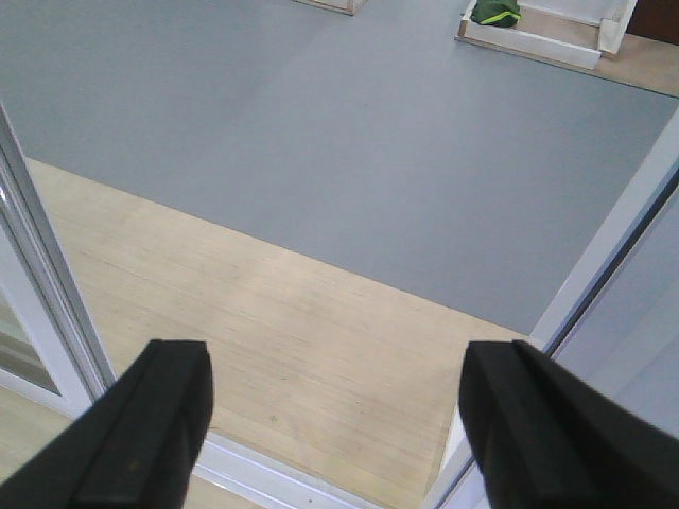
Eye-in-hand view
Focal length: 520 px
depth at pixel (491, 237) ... 62.0 inches
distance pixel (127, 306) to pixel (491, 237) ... 40.1 inches
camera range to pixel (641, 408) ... 17.3 inches
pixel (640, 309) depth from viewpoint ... 14.6 inches
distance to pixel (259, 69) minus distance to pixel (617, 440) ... 79.5 inches
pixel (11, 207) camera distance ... 24.9 inches
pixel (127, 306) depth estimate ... 49.8 inches
